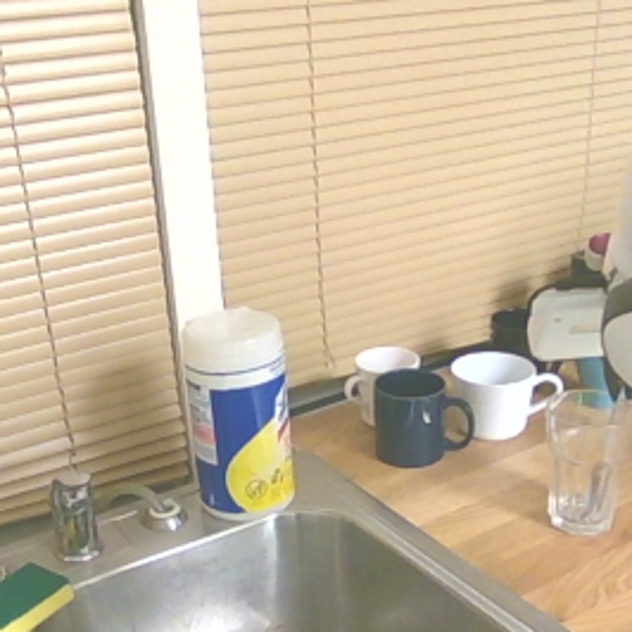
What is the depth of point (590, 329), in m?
0.836
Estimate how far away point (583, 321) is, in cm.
82.4
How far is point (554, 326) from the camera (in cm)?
83.0
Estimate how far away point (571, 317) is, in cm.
81.9
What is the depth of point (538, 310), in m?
0.834
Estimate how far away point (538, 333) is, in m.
0.842
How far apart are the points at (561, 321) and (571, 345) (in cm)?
3.9
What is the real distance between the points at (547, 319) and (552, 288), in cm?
2.9
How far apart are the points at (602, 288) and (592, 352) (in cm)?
7.7
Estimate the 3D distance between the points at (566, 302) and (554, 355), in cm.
6.4
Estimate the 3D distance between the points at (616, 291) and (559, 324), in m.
0.061
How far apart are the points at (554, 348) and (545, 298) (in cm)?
5.8
